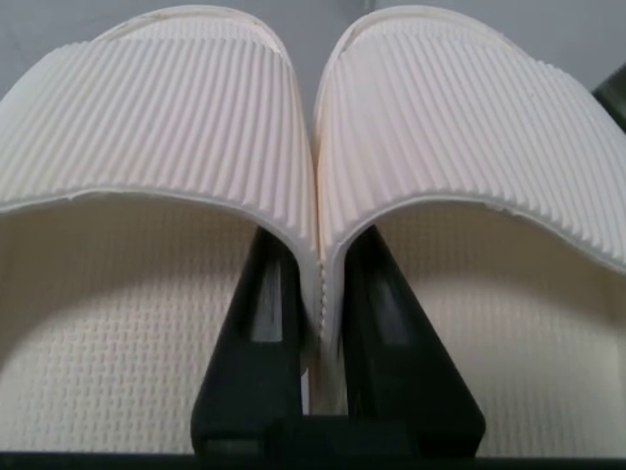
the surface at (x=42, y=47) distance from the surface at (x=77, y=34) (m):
0.070
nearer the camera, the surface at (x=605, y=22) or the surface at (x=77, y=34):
surface at (x=605, y=22)
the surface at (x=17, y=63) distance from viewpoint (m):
0.765
